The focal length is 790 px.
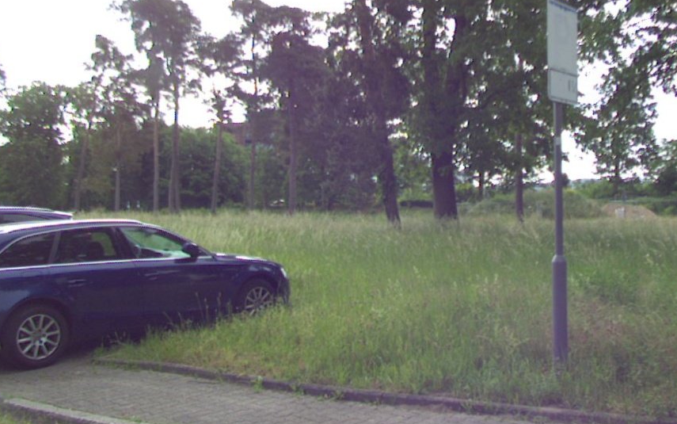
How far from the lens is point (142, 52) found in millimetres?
65461

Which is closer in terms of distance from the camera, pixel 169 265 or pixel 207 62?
pixel 169 265

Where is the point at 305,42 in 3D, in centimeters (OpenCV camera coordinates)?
(-285, -1444, 6921)

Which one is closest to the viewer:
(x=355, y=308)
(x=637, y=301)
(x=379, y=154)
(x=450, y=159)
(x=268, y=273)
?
(x=637, y=301)

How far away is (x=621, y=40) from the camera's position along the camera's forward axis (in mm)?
16666

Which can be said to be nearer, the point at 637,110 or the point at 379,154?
the point at 637,110

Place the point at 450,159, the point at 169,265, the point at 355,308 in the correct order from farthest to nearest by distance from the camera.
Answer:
the point at 450,159 > the point at 169,265 > the point at 355,308

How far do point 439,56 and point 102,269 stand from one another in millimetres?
27674

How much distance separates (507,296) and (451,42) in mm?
32501

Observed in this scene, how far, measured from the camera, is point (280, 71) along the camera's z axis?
66288 mm

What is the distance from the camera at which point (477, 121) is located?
32582mm

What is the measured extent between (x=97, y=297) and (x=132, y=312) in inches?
18.4

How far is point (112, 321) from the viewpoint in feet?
28.2

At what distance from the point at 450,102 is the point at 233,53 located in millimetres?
40791

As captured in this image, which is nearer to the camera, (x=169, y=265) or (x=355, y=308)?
(x=355, y=308)

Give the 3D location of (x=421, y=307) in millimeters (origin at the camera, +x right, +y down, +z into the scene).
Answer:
(822, 903, 7710)

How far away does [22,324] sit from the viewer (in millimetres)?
7888

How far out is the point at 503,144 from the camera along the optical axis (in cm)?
3498

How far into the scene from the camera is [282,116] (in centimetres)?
7359

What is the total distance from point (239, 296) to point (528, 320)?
4026 millimetres

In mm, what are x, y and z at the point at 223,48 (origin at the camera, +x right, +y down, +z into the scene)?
(-10351, -14404, 71813)

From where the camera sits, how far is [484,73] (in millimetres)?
36260

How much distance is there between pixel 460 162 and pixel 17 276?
97.5 feet
